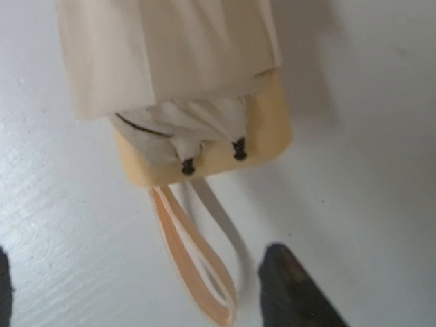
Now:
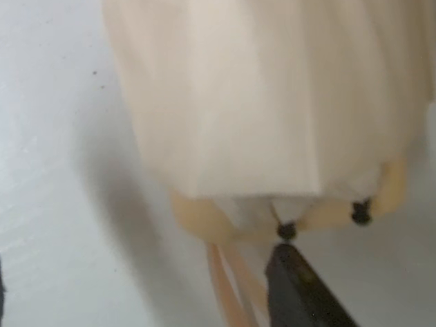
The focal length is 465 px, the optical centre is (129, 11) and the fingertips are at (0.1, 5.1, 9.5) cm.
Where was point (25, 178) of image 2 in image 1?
[77, 153]
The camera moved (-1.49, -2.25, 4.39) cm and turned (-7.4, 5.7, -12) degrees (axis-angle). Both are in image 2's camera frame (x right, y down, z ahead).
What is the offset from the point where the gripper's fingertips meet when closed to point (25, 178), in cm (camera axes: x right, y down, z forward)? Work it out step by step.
In image 1: (77, 153)
Lens distortion: small
Corrected for the turn = (77, 153) rotated by (7.4, -5.7, 12) degrees = (10, 73)
Parallax in y = 73 − 178 = -105 px
Pixels from centre = 73 − 11 = 62 px
Depth = (focal length × move down − pixels from centre × move ahead) ÷ parallax = (465 × (-2.25) − 62 × 4.39) ÷ (-105) = (-1046.25 − 272.18) ÷ (-105) = -1318.43 ÷ (-105) = 12.6 cm
Right of the camera ≈ -2.8 cm
Down from the camera ≈ 4.2 cm
Offset = (right, down, depth) − fingertips = (-2.8, 4.2, 12.6) − (0.1, 5.1, 9.5) = (-2.9, -0.9, 3.1) cm
Between the fingers? no
